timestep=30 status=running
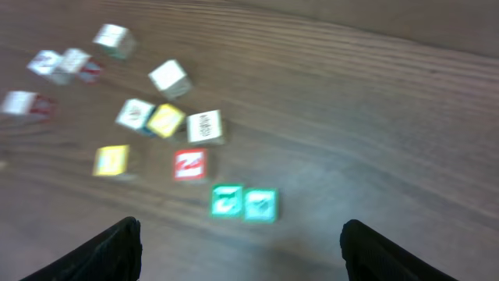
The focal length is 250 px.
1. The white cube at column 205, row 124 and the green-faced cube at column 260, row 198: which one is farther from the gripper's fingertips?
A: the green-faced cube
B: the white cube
B: the white cube
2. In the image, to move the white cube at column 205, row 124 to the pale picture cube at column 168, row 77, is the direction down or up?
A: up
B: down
A: up
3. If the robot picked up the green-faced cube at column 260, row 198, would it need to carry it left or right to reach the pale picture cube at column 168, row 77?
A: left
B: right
A: left
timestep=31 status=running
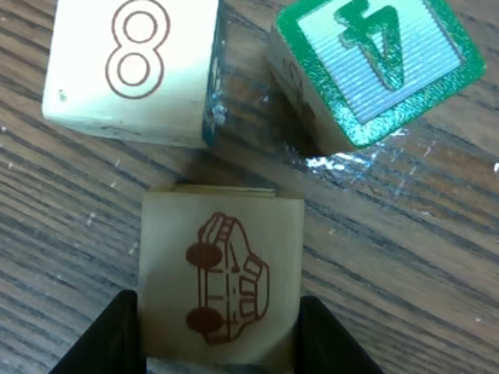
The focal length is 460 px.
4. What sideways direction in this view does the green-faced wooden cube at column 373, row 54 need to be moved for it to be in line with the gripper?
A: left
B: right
A: left
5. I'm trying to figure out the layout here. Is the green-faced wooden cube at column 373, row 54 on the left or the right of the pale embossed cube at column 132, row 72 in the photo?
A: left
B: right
B: right
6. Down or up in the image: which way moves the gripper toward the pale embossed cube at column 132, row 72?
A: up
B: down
A: up
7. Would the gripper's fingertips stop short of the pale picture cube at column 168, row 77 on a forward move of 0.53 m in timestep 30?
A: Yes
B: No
B: No
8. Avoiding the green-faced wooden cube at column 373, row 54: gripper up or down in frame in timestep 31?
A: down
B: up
A: down
